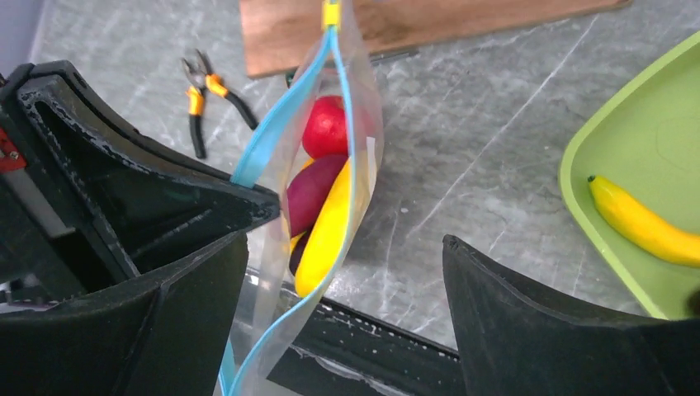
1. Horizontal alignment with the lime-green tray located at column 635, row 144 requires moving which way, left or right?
right
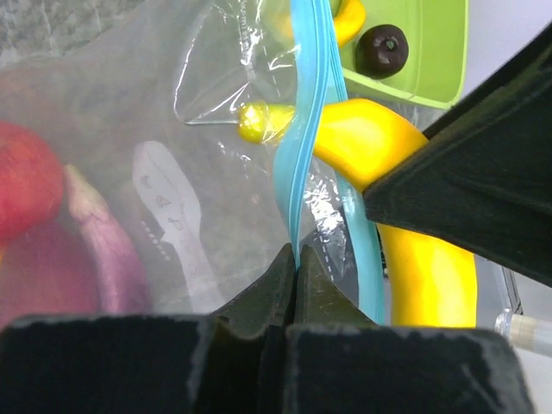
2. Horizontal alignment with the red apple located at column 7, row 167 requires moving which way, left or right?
left
